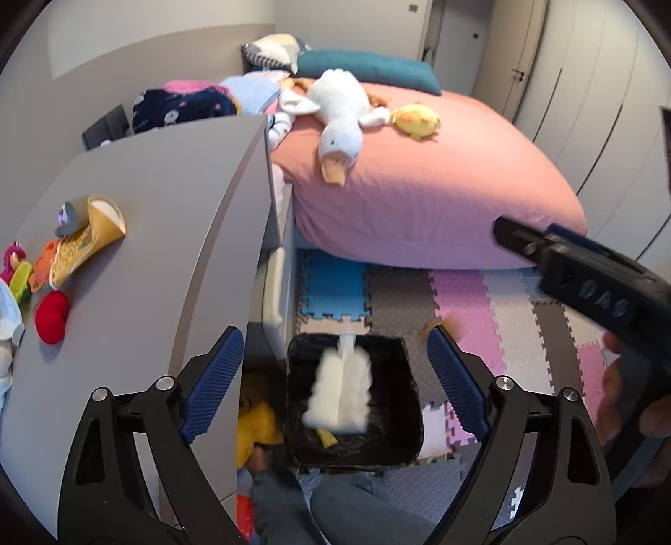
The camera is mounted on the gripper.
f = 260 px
**I'd like the distance from the camera to the grey desk at pixel <167, 234>.**
0.186 metres.

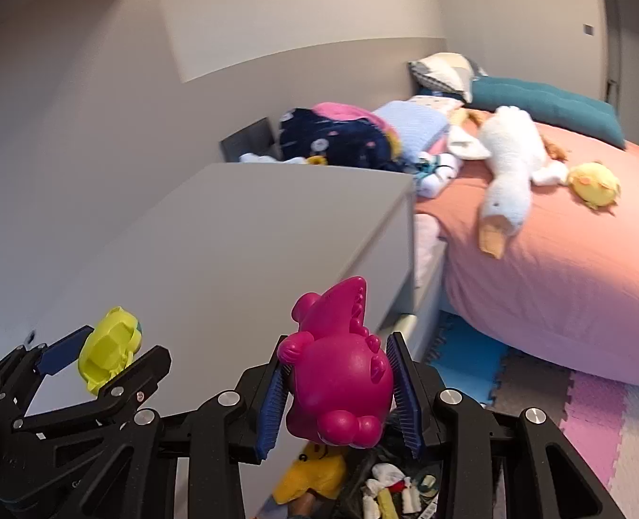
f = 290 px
**I'd like the distance from the camera to pixel <480, 231>.**
0.650 metres.

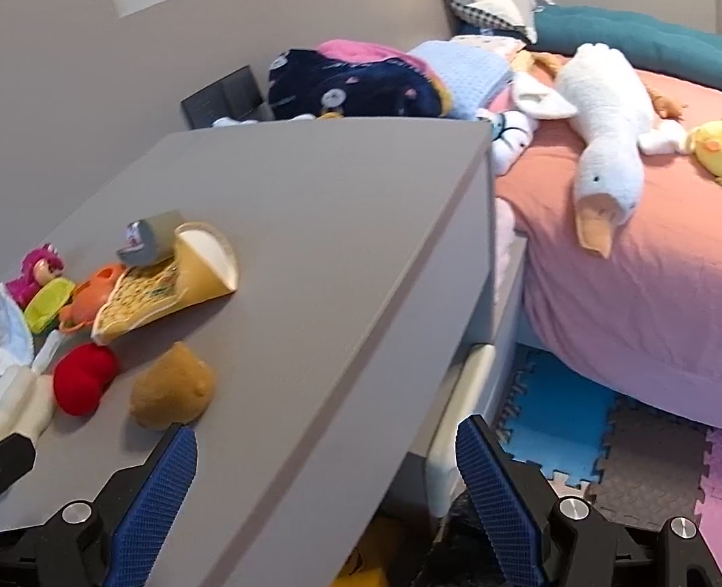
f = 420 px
**I'd like the distance from the camera to the pink doll at pixel <40, 269>.**
0.302 metres.

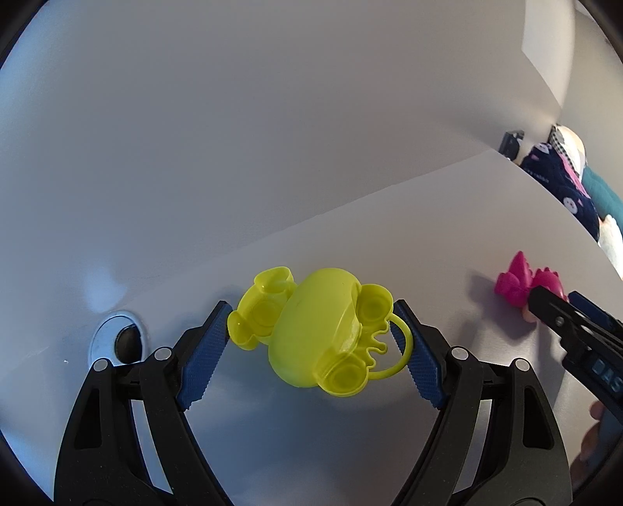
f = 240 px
**I'd like the distance from the camera to the white table at pixel <448, 234>.**
0.191 metres.

